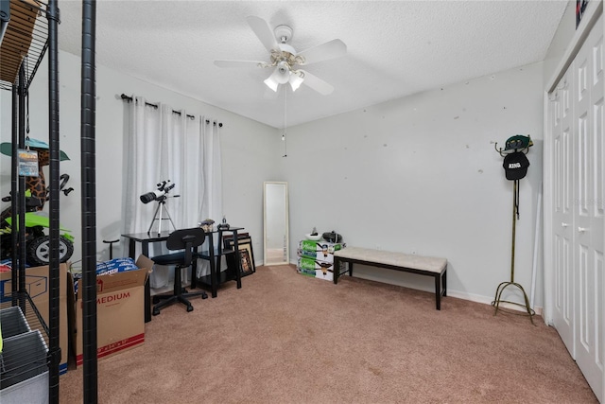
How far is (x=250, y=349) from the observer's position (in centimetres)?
186

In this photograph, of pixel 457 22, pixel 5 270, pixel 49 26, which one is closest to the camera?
pixel 49 26

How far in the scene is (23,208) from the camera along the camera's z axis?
117cm

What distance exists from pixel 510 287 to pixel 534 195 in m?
0.94

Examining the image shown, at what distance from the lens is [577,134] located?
1644 mm

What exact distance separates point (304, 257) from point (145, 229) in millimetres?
2109

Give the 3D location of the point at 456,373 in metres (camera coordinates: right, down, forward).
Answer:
(0.99, 1.11, 1.61)

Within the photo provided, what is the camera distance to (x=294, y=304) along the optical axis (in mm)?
2662

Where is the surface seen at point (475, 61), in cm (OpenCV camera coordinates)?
(166, -135, 239)

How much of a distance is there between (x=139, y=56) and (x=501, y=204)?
3.84 m

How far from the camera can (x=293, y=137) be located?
4355mm

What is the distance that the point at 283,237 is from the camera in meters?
4.32

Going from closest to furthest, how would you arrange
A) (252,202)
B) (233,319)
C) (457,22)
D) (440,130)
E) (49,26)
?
(49,26), (457,22), (233,319), (440,130), (252,202)

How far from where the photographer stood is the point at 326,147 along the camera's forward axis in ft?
12.9

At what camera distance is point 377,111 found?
11.2 ft

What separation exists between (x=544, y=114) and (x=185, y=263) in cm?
366

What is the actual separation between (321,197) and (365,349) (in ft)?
8.01

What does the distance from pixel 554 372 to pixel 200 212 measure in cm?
355

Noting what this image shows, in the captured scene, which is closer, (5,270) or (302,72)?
(5,270)

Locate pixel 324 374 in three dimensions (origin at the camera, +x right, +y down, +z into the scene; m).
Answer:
(0.14, 1.11, 1.60)

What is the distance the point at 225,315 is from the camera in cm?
238

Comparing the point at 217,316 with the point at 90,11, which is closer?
the point at 90,11

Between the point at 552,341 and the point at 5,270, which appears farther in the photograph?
the point at 552,341
